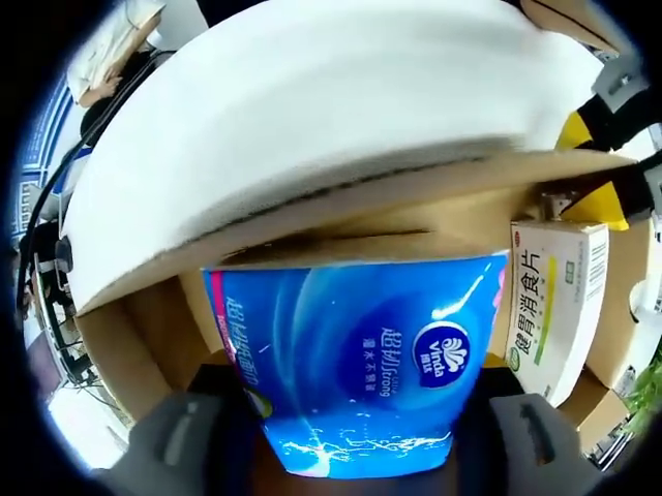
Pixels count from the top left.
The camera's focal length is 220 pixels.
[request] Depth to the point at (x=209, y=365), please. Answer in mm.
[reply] 74 millimetres, roughly.
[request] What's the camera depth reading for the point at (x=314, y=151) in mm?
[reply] Its depth is about 111 millimetres.
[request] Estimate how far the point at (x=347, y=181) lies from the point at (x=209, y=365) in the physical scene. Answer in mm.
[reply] I get 115 millimetres.
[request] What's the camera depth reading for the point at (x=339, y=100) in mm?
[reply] Its depth is about 105 millimetres.
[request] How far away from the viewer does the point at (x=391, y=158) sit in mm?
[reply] Around 110 millimetres.
